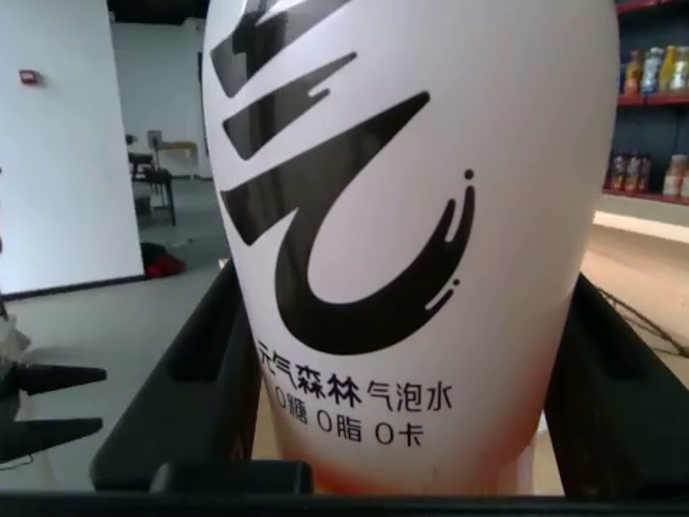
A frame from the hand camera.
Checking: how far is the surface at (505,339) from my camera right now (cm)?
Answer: 7.4 cm
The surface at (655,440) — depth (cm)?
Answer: 6.7 cm
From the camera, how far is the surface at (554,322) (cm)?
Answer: 7.9 cm
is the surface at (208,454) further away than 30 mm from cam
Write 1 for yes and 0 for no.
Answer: 1
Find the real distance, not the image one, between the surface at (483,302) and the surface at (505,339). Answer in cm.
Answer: 0.9 cm
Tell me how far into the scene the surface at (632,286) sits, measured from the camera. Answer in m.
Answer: 0.702 m
